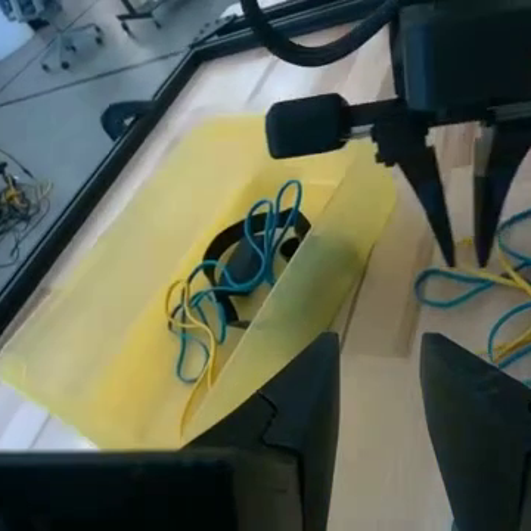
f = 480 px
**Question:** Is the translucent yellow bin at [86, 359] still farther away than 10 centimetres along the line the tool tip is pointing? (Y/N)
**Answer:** Y

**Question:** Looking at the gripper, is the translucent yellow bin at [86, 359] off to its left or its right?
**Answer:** For the translucent yellow bin at [86, 359], it's left.

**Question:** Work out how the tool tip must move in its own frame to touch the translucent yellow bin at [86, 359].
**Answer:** The gripper should go 20.0 centimetres left, 13.0 centimetres down and 21.6 centimetres forward.

